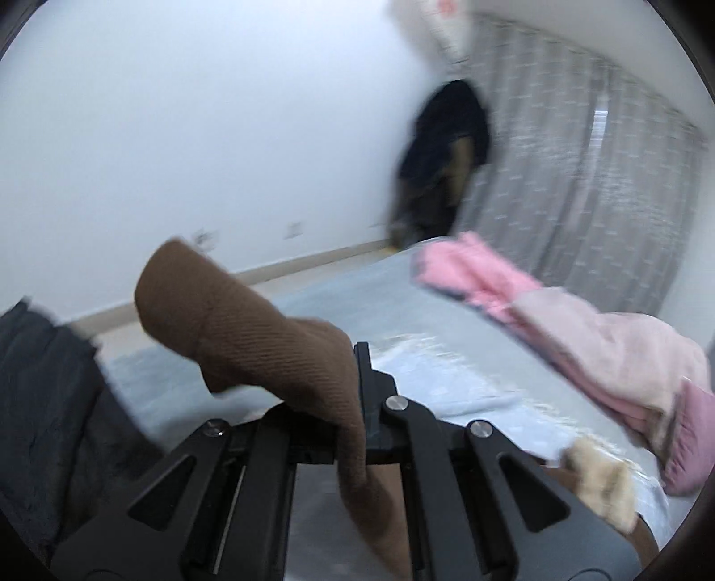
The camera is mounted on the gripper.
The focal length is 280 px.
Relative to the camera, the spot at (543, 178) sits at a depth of 132 centimetres.
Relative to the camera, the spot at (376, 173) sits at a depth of 140 centimetres.
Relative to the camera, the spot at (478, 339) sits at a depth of 57 centimetres.
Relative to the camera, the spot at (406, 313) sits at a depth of 57 centimetres.
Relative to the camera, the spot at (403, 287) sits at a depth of 68 centimetres.
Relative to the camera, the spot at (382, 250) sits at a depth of 183 centimetres.
